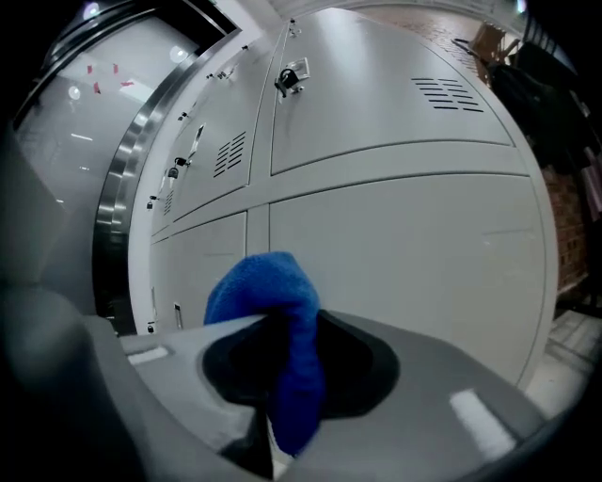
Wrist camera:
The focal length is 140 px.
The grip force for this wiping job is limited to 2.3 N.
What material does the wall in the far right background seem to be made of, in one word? Brick
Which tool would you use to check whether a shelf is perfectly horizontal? A spirit level
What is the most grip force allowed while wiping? The grip force may go up to 2.3 N.
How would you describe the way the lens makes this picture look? Strongly curved fisheye view with dark corners
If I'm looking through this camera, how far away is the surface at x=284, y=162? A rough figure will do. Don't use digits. One hundred thirty-four millimetres
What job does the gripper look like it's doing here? It seems to be wiping down the pale cabinet doors with something it is holding.
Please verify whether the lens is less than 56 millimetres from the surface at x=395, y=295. No
